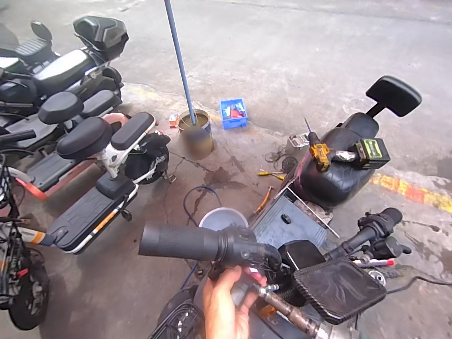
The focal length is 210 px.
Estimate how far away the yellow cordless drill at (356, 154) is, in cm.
88.6
